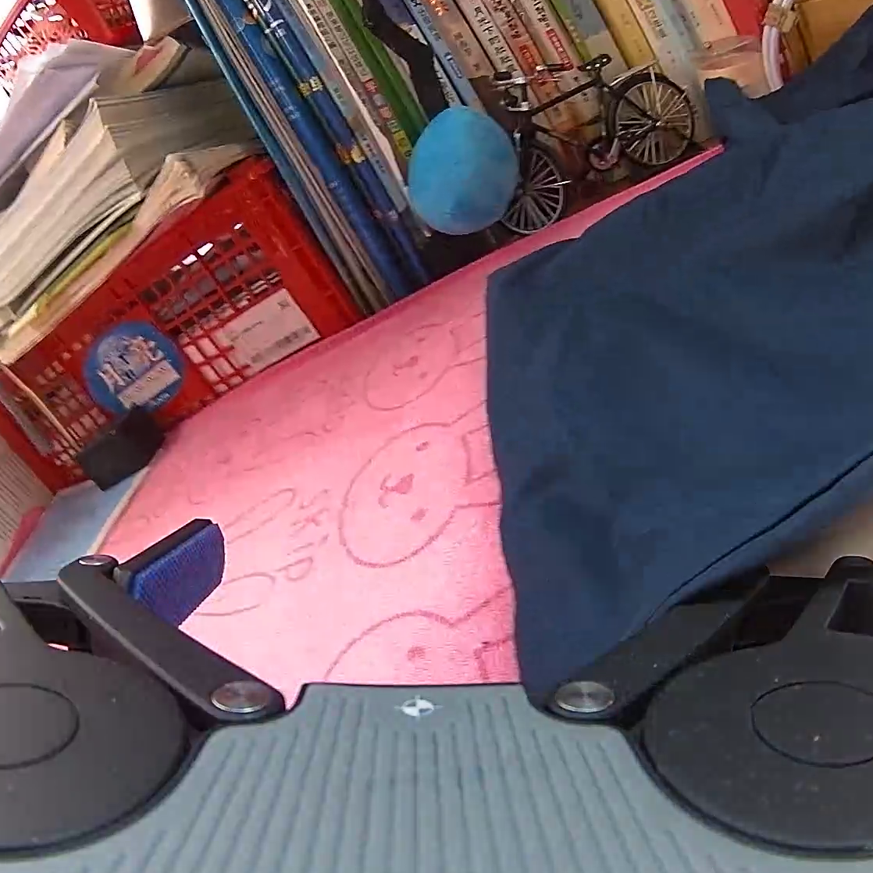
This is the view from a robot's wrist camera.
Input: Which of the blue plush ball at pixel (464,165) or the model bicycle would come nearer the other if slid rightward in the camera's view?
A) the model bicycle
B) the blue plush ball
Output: B) the blue plush ball
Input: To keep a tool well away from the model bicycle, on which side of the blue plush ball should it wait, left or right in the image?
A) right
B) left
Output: B) left
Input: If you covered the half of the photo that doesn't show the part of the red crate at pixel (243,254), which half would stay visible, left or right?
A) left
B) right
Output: A) left
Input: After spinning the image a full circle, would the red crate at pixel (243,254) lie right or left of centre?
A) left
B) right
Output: A) left
